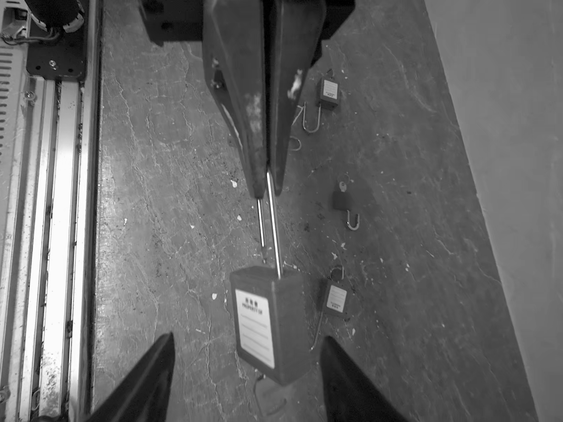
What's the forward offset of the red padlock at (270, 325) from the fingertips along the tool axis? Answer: About 0.5 inches.
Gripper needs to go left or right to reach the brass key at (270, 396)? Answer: The answer is right.
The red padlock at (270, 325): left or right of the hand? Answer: Right, I think.
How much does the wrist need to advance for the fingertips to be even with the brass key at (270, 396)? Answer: The brass key at (270, 396): 4.8 inches.
